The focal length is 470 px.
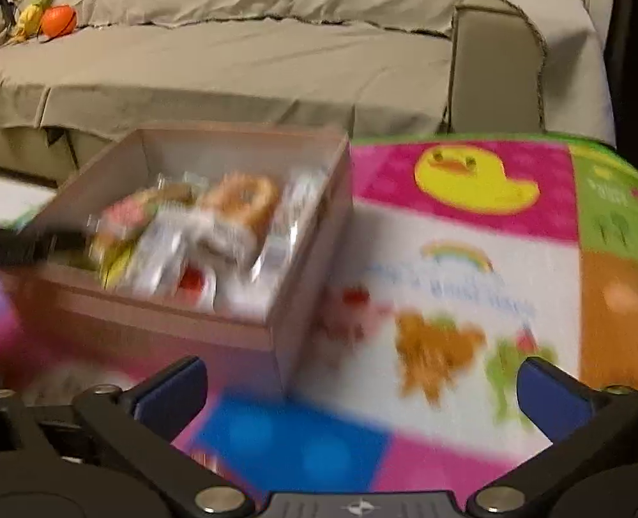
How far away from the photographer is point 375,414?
243 millimetres

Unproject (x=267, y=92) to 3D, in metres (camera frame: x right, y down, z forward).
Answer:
(-0.108, -0.334, 0.916)

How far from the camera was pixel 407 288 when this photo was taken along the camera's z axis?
319 millimetres

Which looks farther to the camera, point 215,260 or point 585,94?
point 585,94

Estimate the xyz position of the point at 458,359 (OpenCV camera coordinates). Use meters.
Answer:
(0.082, 0.060, 0.269)

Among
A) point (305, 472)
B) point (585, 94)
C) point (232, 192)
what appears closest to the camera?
point (305, 472)

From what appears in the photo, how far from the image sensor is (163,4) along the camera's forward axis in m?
1.51

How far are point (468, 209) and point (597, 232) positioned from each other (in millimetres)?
115

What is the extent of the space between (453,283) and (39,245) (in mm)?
270

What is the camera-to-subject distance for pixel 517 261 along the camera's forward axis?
0.33 m

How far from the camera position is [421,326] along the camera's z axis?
0.956 ft

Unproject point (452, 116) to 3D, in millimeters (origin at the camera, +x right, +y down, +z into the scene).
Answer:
(235, -254, 799)

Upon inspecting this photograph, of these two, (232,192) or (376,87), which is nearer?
(232,192)

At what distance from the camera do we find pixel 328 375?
0.873 ft

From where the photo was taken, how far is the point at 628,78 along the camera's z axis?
0.91m

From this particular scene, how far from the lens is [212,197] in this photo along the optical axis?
0.35 metres

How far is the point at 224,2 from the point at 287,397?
1533 millimetres

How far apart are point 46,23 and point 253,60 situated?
1.12 metres

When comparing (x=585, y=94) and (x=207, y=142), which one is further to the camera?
(x=585, y=94)

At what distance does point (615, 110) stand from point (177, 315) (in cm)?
115.4

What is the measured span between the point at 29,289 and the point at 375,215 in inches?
10.51

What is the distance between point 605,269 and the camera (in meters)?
0.32

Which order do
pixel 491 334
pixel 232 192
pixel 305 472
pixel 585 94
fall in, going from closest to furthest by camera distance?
pixel 305 472 < pixel 491 334 < pixel 232 192 < pixel 585 94
